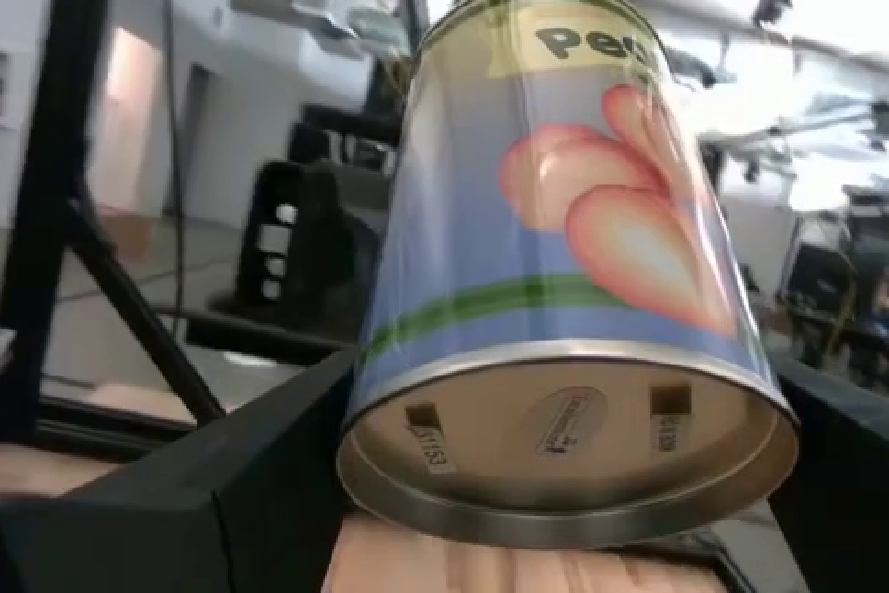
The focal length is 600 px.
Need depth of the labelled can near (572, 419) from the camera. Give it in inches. approx. 3.4 in
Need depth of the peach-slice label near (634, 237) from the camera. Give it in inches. approx. 3.3 in
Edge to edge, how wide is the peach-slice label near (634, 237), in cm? approx. 2.3 cm
